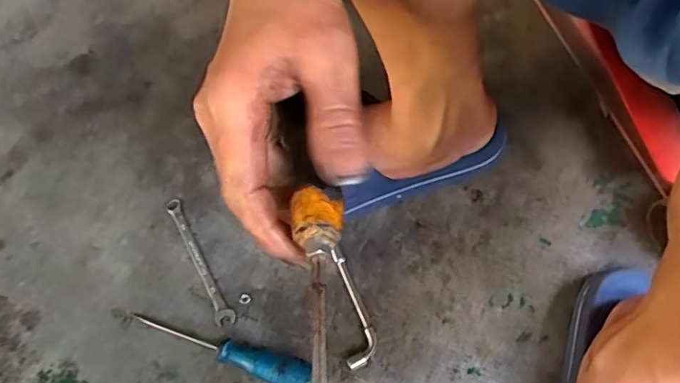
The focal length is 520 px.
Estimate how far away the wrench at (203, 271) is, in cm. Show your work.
Edges: (168, 202), (229, 326)
True size across the line of sight ≈ 14.1 cm
Apparent size = √((229 − 168)² + (326 − 202)²) = 138 px
Depth = focal length × true size / apparent size = 520 × 14.1 / 138 = 53.1 cm
